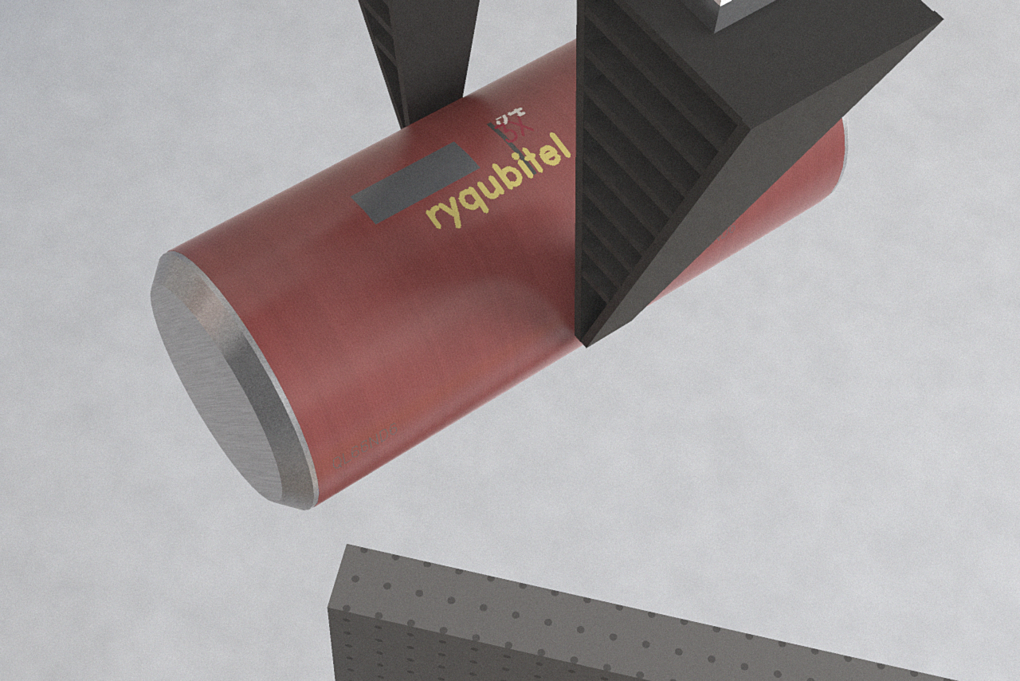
What is the depth value of the can near x=406, y=285? No need to be exact. Don't use digits.
One foot
How far apart are point x=33, y=244 and the can near x=406, y=285 in real space, point to point? No need to be exact. Don't use digits.
Six feet
Of the two, point x=863, y=170 and point x=311, y=608, which one is farther back?
Point x=863, y=170
What's the depth of point x=168, y=371 in this frame? No need to be exact. Don't use digits.
Six feet
Depth of point x=894, y=399 from the viewer? No need to be exact. Don't use digits.
Six feet
What distance separates point x=64, y=340 from the camera? No need to be exact. Don't use digits.
Six feet
